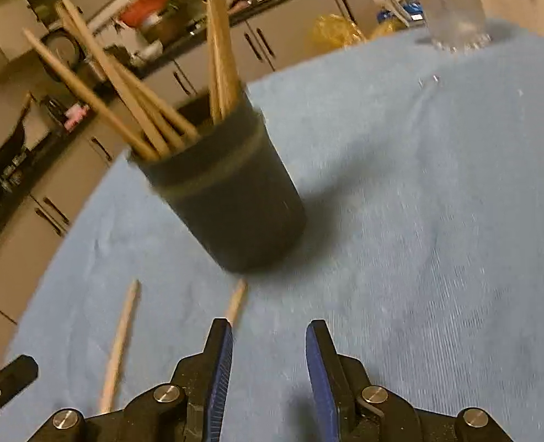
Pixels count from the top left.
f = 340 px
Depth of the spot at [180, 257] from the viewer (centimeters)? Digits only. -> 26.7
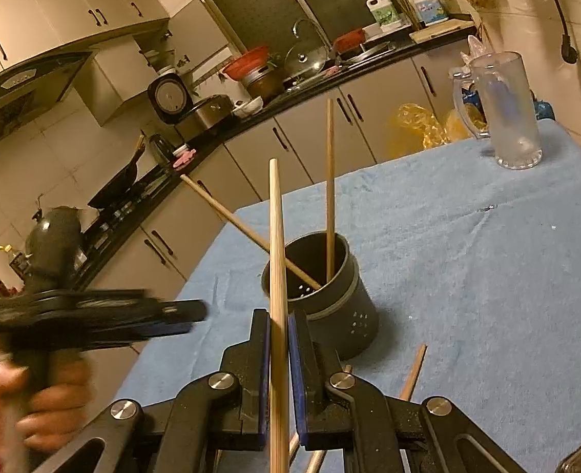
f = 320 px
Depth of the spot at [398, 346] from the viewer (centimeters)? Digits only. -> 26.5
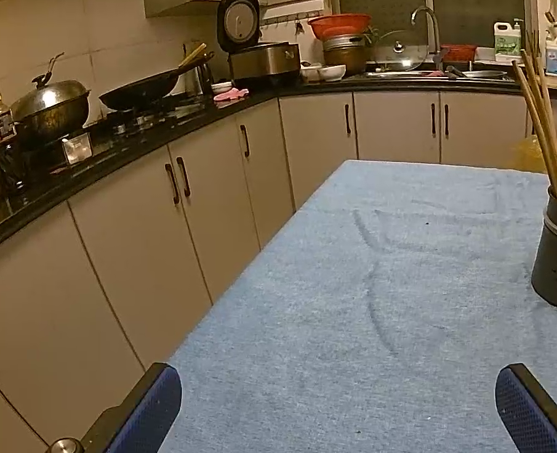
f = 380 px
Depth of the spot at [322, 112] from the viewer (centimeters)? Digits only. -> 162.7
